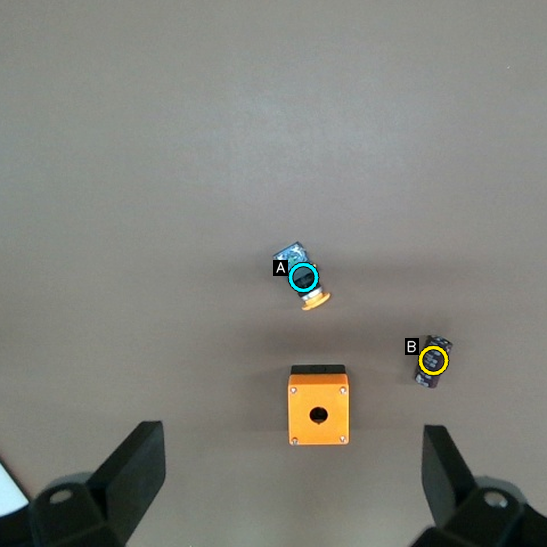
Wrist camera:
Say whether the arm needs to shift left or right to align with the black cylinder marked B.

right

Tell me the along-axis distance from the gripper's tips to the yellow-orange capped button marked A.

37 cm

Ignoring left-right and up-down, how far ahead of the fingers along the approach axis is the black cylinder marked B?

38 cm

